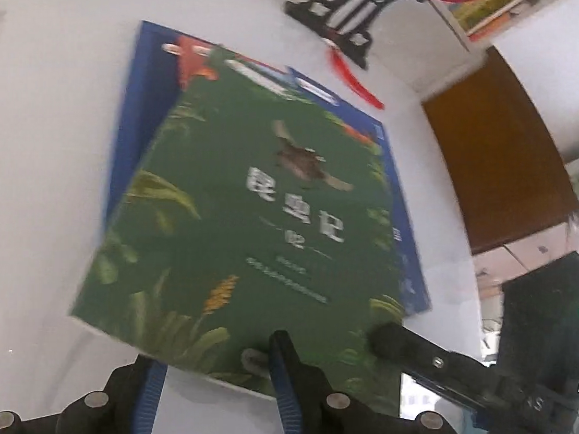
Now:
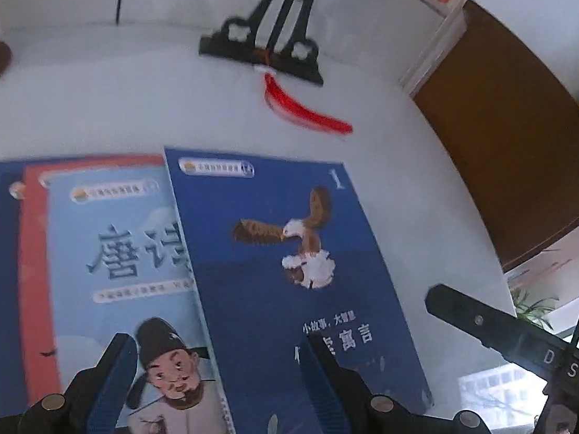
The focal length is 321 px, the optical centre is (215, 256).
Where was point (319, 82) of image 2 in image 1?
[363, 67]
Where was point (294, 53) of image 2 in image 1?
[353, 39]
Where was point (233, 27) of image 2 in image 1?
[317, 4]
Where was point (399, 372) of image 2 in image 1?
[412, 272]
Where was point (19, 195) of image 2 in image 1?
[176, 52]
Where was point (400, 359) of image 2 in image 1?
[412, 264]
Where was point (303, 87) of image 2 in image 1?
[353, 65]
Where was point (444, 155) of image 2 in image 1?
[439, 153]
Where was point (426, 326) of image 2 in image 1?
[423, 254]
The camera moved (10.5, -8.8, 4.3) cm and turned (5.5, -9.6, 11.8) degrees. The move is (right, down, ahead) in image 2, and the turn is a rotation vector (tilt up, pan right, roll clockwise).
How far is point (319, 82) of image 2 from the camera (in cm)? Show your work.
Match in image 1: (363, 67)
Lens distortion: too large to triangulate
Depth ≈ 34.1 cm
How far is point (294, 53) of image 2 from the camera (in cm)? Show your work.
Match in image 1: (353, 39)
Lens distortion: too large to triangulate
Depth ≈ 32.7 cm
